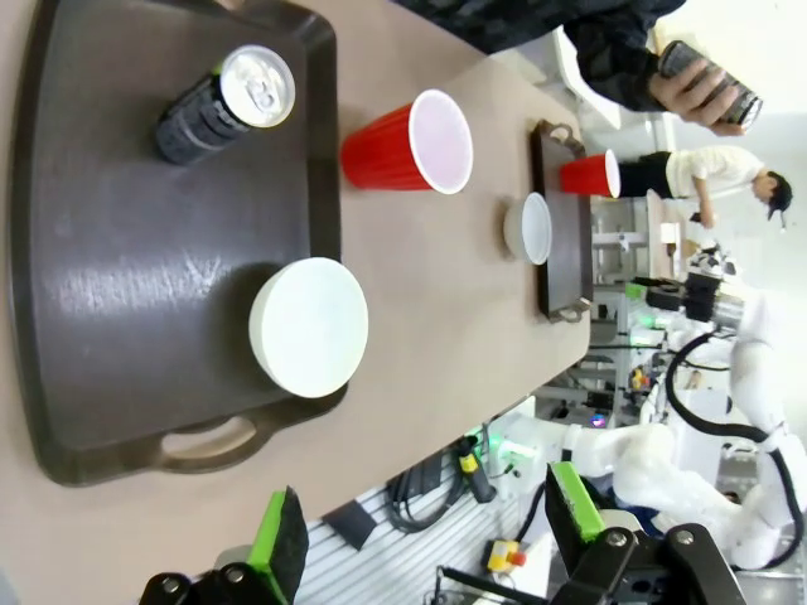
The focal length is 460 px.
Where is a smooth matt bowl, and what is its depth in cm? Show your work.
Location: (309, 327)
Edges: (308, 259), (308, 397)
Size in pixels = 397 - 259 = 138 px
Real size ≈ 11.0 cm
Depth = focal length * real size / size in pixels = 460 * 11.0 / 138 = 36.7 cm
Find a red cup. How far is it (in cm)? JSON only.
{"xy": [438, 150], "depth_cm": 45.0}
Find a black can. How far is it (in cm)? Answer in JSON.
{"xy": [245, 95], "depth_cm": 23.7}
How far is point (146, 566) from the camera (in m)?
0.292
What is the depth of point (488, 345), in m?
0.690
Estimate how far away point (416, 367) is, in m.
0.554
